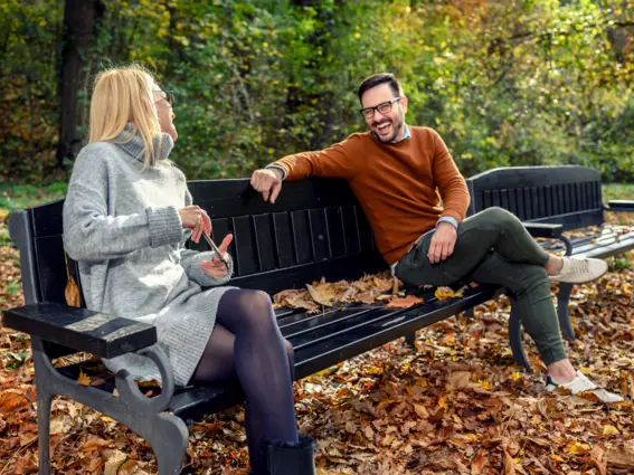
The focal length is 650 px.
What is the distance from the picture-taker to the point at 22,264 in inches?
93.3

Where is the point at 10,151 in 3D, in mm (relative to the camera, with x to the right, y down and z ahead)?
(-6419, -1804, 13513)

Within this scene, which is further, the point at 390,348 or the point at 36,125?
the point at 36,125

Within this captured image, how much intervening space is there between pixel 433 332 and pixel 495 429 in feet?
5.89

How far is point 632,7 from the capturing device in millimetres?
9709

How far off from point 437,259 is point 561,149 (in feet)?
36.0

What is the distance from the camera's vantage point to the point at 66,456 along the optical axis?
9.01 ft

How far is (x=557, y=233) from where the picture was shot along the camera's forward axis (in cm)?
389

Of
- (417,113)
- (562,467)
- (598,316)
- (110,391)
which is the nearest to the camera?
(110,391)

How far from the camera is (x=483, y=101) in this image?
451 inches

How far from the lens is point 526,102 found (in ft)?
40.4

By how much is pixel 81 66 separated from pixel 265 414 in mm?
10122

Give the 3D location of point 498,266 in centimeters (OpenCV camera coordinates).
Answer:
(97, 16, 348)

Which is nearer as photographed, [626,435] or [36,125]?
[626,435]

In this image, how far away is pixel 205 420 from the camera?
314cm

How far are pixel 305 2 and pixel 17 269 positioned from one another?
5212 mm

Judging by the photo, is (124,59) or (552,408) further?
(124,59)

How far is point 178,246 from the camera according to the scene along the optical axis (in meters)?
2.57

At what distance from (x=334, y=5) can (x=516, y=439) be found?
707 centimetres

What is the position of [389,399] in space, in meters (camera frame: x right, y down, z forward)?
(0.37, 0.83, 3.32)

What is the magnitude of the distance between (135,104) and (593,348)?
11.3 feet

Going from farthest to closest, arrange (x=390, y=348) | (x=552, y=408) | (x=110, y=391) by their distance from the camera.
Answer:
1. (x=390, y=348)
2. (x=552, y=408)
3. (x=110, y=391)

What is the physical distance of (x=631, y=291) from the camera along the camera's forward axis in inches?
235
